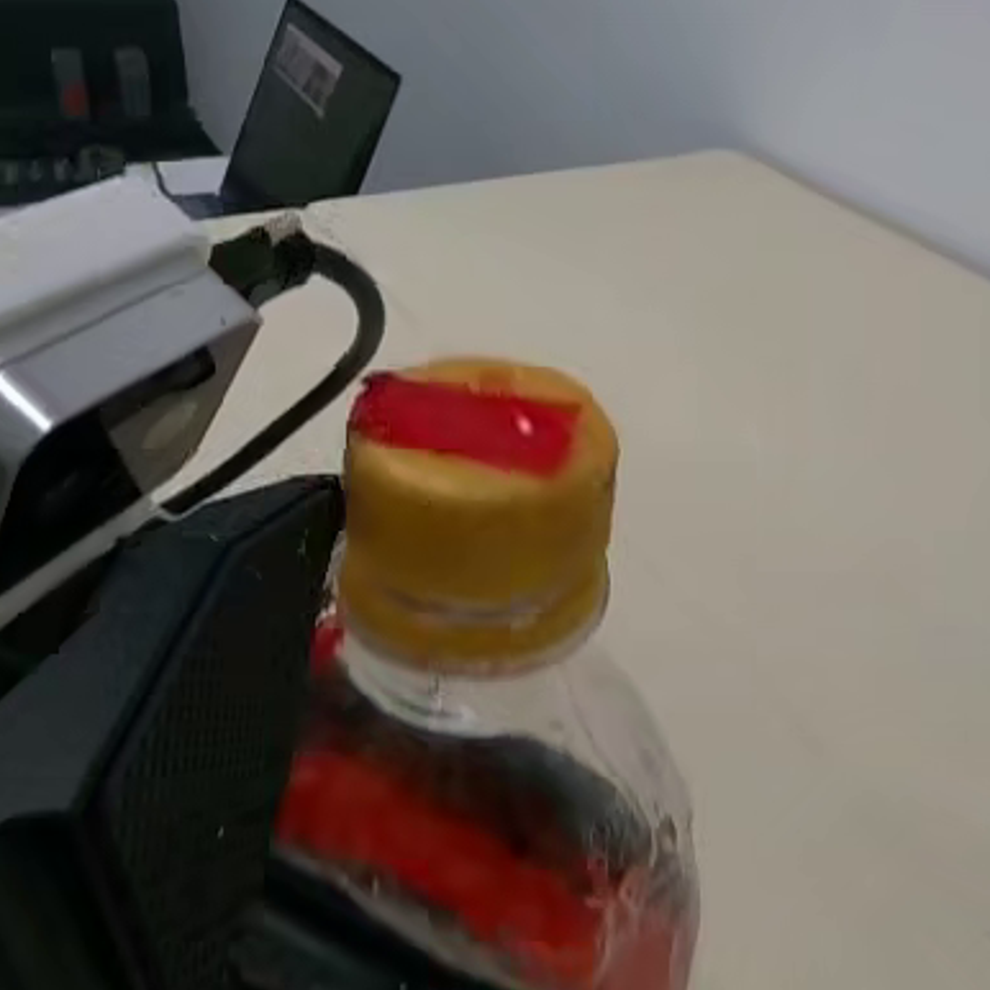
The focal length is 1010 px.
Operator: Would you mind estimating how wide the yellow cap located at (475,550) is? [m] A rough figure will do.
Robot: 0.03 m
